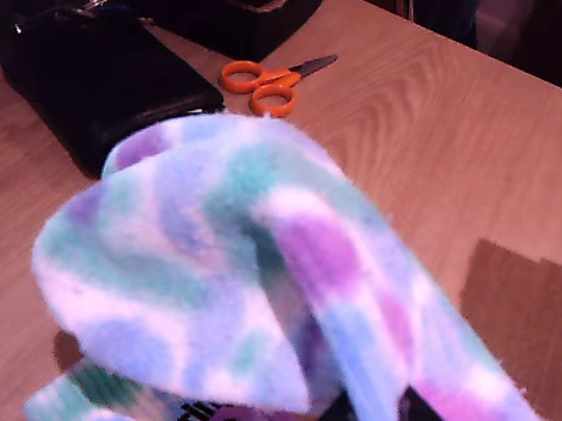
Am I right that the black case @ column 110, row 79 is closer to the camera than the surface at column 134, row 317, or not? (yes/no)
No.

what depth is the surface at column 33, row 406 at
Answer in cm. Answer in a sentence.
In camera coordinates, the surface at column 33, row 406 has a depth of 24.9 cm.

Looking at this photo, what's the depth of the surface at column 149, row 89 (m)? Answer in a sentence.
The distance from the camera to the surface at column 149, row 89 is 0.373 m.

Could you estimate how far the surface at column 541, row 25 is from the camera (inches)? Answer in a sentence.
The camera sees the surface at column 541, row 25 at a depth of 75.4 in.

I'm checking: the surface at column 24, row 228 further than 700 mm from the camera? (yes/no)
No.

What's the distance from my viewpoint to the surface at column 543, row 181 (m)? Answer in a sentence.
The surface at column 543, row 181 appears at a camera distance of 0.411 m.

